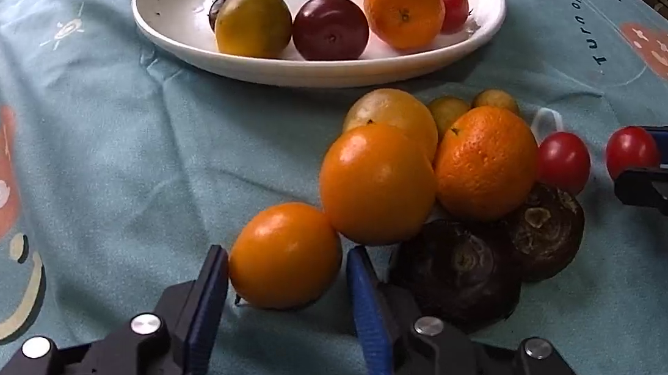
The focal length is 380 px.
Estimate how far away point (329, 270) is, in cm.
11.2
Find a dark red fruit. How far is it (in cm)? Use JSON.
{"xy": [331, 29], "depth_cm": 17.2}
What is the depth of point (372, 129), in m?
0.110
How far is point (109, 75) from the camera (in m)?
0.210
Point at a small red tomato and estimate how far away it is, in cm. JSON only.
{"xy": [562, 158], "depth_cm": 13.3}
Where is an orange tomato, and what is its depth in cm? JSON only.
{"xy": [284, 260], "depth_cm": 10.8}
